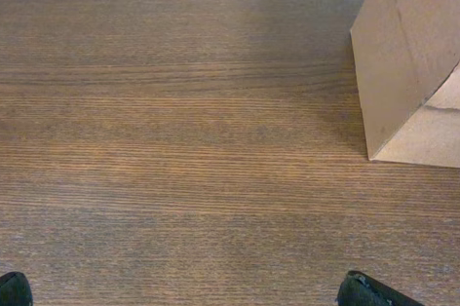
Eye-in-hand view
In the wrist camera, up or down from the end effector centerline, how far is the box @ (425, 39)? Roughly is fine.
In the gripper's frame, the box sits relative to its pointing line, up or down, at 6 cm up.

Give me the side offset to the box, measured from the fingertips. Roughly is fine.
Compared with the fingertips, the box sits off to the side by 12 cm right.

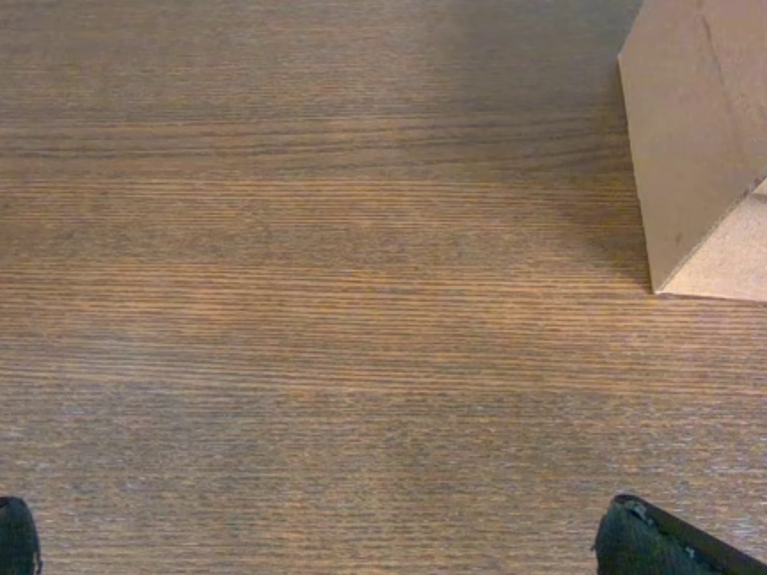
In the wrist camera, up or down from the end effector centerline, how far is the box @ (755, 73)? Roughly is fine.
In the gripper's frame, the box sits relative to its pointing line, up or down, at 6 cm up.

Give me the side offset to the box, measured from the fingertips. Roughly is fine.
Compared with the fingertips, the box sits off to the side by 12 cm right.

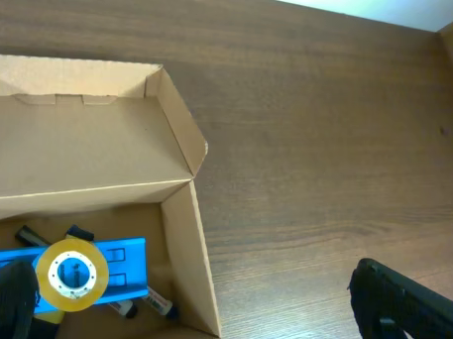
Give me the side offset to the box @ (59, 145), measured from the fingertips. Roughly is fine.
Compared with the fingertips, the box sits off to the side by 12 cm left.

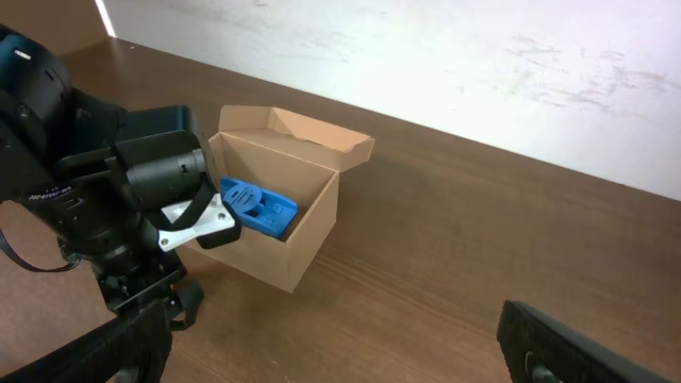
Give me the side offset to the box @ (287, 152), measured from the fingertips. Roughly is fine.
Compared with the fingertips, the box sits off to the side by 7 cm left.

